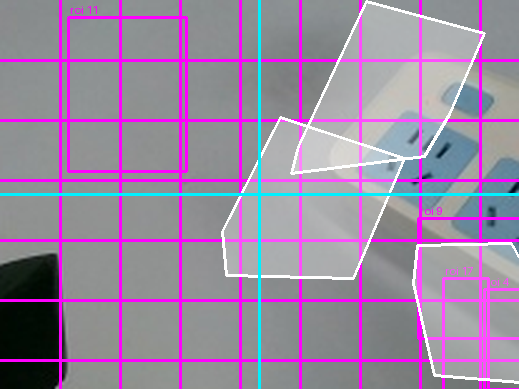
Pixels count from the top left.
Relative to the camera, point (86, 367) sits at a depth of 23.4 centimetres.
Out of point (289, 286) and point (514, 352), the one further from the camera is point (289, 286).
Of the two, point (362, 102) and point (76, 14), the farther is point (76, 14).
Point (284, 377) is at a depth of 20.6 centimetres.
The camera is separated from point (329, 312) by 21.3 centimetres.
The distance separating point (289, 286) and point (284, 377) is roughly 3.7 centimetres.
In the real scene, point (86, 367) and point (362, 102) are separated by 17.4 centimetres, point to point.
